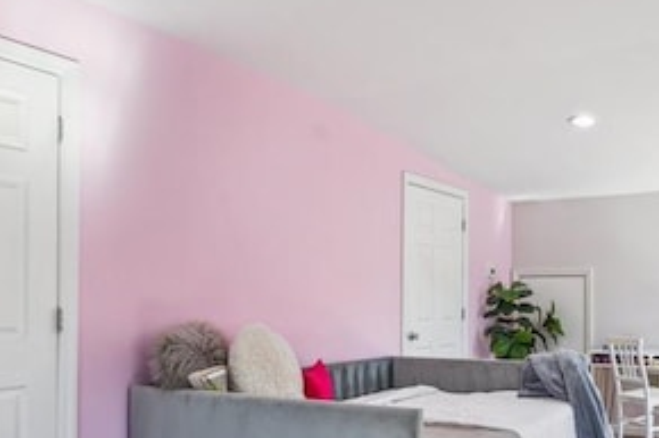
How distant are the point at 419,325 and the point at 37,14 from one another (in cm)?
295

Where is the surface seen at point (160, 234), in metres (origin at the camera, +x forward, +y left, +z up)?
(3.15, 0.71, -0.09)

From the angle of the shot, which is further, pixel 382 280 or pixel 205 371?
pixel 382 280

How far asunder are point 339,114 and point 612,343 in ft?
8.16

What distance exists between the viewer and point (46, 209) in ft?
9.18

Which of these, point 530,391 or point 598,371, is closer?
point 530,391

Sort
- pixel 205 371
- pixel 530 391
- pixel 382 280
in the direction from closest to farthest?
1. pixel 205 371
2. pixel 530 391
3. pixel 382 280

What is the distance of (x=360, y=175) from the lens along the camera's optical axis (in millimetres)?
4325

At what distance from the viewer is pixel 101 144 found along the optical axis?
3008 millimetres

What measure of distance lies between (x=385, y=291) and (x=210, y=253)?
147 centimetres

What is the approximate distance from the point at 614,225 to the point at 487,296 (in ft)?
4.25

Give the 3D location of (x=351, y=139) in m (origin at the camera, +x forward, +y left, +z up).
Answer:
(4.28, -0.17, 0.48)

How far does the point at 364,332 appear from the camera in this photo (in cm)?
423

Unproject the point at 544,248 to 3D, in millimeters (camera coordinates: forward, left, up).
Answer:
(5908, -2007, -269)

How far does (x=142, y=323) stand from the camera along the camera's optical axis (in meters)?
3.04

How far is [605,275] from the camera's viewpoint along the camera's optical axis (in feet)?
18.0

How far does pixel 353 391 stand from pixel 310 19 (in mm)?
2059

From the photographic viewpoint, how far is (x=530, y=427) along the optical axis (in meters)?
2.76

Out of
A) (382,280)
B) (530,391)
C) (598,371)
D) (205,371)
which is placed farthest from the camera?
(598,371)

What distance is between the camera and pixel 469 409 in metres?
3.15

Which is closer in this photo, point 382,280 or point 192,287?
point 192,287

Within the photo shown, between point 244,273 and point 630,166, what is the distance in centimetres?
301

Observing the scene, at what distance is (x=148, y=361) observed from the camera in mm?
3010
